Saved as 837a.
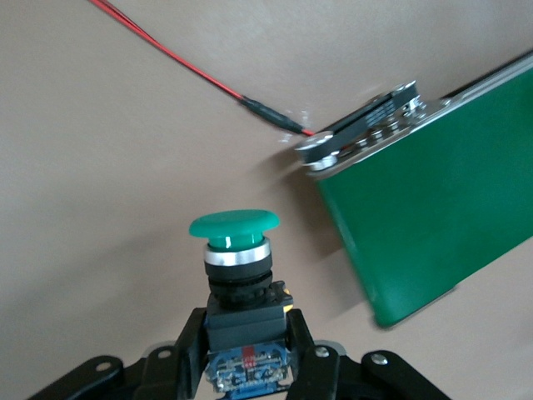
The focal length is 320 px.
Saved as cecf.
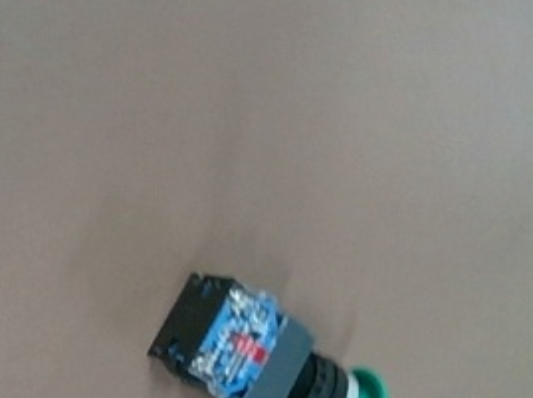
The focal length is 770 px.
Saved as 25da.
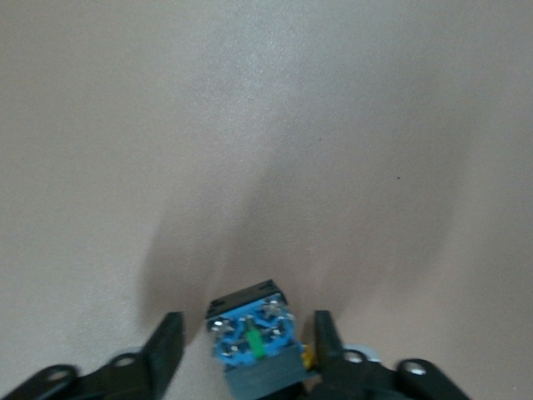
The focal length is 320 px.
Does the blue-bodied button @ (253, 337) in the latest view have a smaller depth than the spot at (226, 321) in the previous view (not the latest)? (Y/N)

Y

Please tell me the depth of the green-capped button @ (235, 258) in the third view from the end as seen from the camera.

approximately 129 mm

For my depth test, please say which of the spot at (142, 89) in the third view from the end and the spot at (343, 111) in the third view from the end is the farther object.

the spot at (343, 111) in the third view from the end

